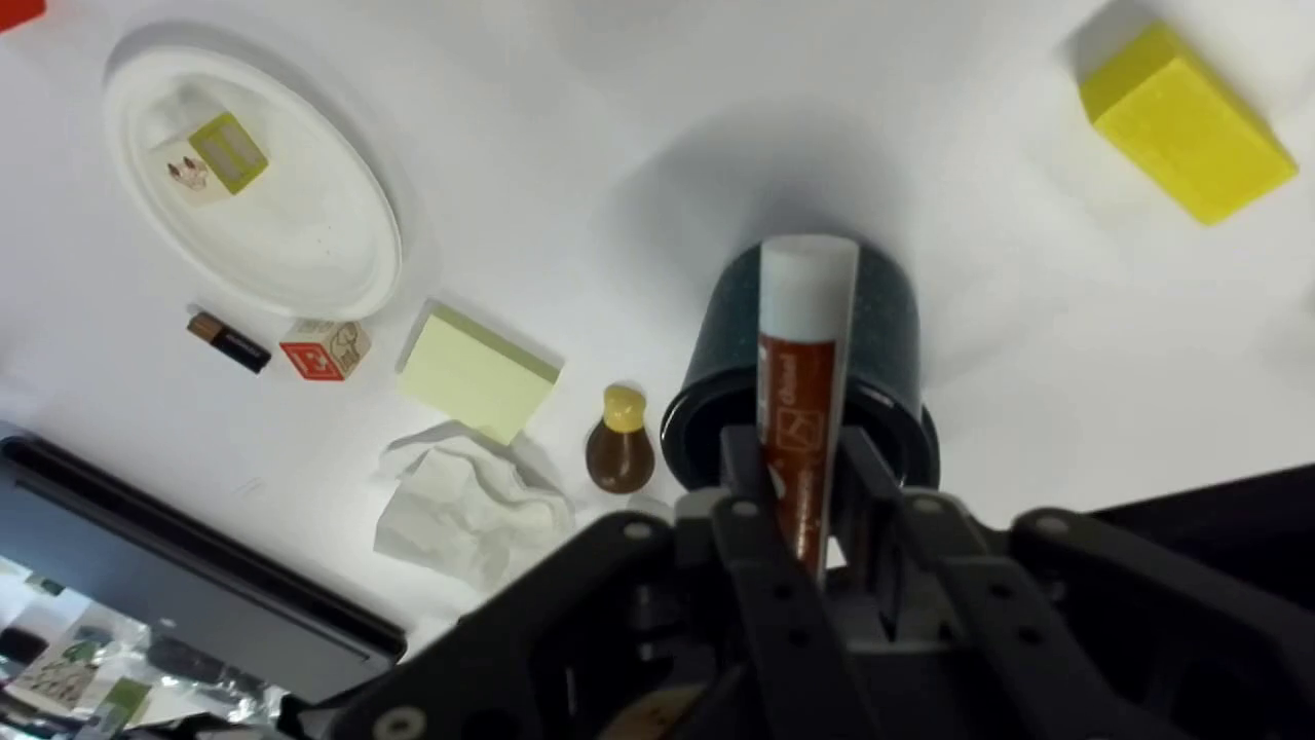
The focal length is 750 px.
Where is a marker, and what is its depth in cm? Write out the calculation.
Position in the image: (804, 381)
Opposite edges: (756, 400), (842, 409)
Span in pixels = √((842 - 756)² + (409 - 400)²) = 86 px
True span ≈ 1.7 cm
Depth = focal length × true span / span in pixels = 750 × 1.7 / 86 = 14.8 cm
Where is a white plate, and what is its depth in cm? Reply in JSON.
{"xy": [320, 231], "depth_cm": 39.1}
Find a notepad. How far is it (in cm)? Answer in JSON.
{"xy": [475, 374], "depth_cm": 42.8}
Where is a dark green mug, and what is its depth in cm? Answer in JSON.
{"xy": [884, 309], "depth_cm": 29.2}
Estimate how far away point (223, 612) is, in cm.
72.6
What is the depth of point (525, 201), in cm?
34.7
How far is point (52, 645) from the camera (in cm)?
104.3
